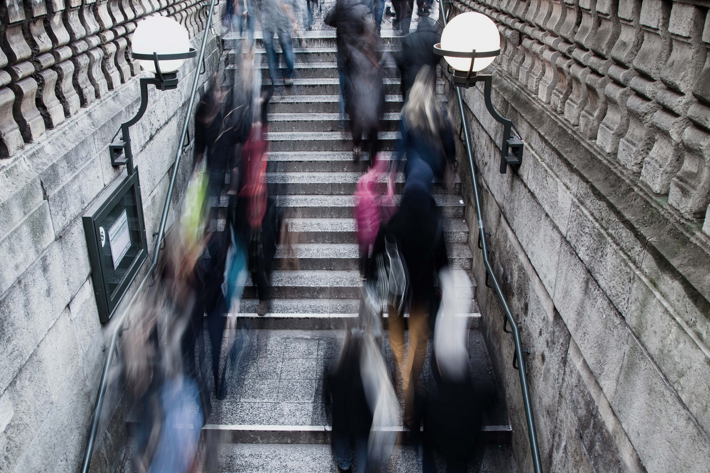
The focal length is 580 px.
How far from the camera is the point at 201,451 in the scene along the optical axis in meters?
4.53

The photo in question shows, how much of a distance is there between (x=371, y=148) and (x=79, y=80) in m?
3.33

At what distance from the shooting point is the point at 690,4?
2.55 meters

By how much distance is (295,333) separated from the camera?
5.78 m

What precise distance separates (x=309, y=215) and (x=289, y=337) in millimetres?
1605

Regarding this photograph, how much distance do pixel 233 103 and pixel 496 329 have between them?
3.52 metres

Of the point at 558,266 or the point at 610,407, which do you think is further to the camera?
the point at 558,266

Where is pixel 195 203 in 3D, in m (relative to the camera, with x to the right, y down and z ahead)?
(-1.45, -0.30, 5.21)

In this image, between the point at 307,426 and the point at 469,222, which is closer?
the point at 307,426

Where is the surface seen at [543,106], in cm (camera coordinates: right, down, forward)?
(140, -97, 443)

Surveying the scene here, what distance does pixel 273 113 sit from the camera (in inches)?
304

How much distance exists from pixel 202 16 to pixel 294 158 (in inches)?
109

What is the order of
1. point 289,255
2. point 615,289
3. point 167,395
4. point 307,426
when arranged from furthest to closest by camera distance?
1. point 289,255
2. point 307,426
3. point 167,395
4. point 615,289

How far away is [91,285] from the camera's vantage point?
13.6ft

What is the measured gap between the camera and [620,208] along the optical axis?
9.73 ft

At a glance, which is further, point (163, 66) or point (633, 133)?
point (163, 66)

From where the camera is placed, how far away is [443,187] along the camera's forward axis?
6.81 meters

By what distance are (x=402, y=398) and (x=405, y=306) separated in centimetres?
90

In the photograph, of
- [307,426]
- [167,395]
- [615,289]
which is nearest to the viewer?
[615,289]

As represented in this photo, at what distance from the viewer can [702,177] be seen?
2.42 m

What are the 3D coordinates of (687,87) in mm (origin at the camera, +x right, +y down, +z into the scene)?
(1420, -635, 2566)

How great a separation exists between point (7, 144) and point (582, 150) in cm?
335

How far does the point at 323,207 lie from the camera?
263 inches
